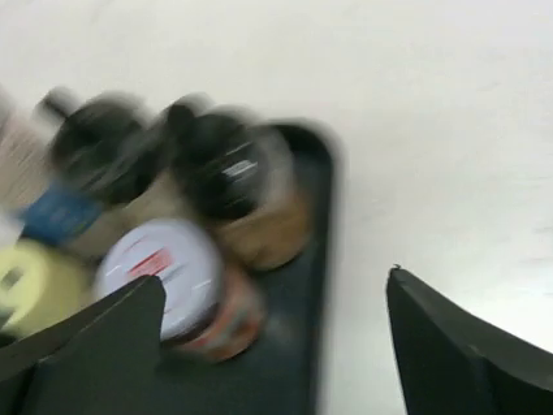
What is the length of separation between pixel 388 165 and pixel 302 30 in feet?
0.49

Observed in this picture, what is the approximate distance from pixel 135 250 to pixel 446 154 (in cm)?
21.4

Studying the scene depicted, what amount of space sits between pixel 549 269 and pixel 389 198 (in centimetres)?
10.8

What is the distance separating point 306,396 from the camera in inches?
11.88

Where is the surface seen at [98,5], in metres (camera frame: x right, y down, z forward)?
(-0.177, -0.201, 0.516)

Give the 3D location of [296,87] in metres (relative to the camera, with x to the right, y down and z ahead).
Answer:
(0.016, -0.094, 0.406)

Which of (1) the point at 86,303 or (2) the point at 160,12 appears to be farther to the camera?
(2) the point at 160,12

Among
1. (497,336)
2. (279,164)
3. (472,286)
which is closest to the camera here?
(497,336)

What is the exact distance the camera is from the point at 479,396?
74mm

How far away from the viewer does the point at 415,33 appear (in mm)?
397

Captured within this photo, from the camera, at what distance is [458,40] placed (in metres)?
0.38

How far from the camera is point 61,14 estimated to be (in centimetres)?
52.6

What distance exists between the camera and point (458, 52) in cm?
37.9

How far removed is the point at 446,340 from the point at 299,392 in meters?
0.24

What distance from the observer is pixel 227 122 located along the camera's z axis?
25.8 centimetres

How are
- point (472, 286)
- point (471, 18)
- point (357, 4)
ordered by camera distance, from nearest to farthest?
point (472, 286) < point (471, 18) < point (357, 4)

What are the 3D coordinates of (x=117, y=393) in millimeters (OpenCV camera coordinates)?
(-34, 40, 110)

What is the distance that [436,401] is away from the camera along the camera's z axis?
9.7cm

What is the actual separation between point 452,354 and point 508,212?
262mm

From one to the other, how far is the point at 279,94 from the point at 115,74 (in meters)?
0.16

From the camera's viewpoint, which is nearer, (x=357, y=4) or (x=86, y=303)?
(x=86, y=303)

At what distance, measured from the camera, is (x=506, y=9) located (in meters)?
0.38

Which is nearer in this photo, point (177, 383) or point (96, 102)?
point (96, 102)
